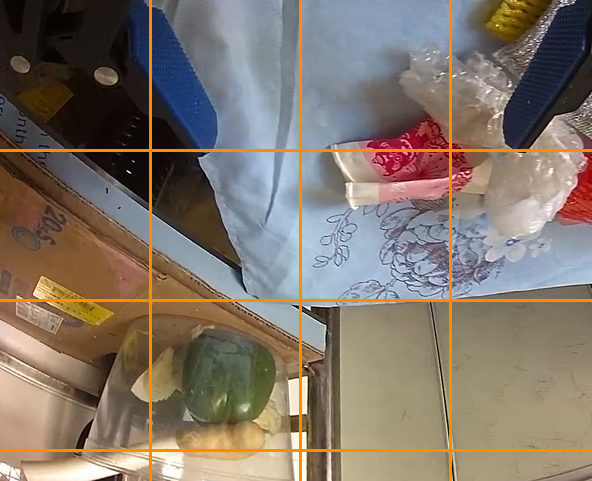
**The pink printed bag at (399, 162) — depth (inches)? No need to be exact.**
~8 inches

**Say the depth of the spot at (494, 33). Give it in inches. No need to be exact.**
~5 inches

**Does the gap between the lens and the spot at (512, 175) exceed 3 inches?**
yes

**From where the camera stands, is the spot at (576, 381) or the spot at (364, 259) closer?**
the spot at (364, 259)

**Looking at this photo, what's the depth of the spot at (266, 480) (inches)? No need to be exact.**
~10 inches

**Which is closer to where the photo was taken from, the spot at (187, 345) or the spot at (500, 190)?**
the spot at (500, 190)

